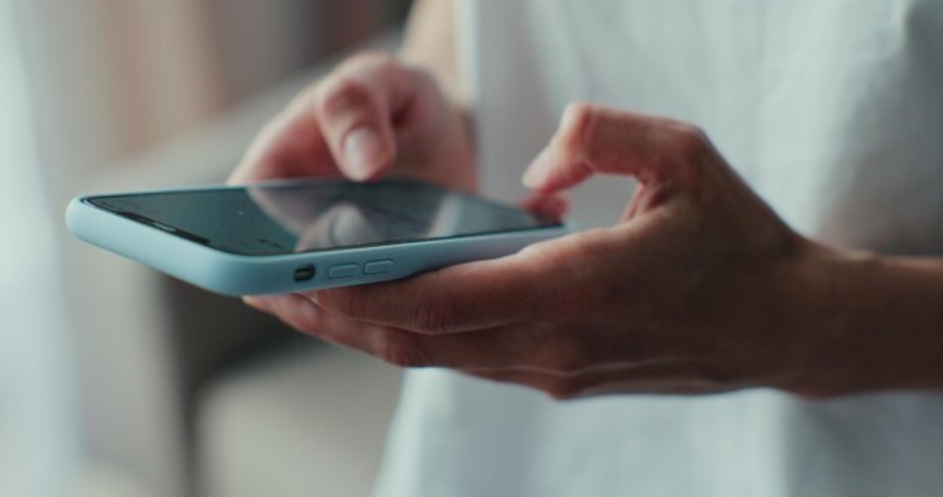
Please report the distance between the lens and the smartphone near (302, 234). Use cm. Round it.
47 cm
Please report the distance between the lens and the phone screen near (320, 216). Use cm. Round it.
50 cm
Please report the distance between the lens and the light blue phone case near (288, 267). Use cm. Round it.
40 cm
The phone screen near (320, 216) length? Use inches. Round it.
6 in
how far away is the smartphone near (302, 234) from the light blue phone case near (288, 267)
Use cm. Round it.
7 cm
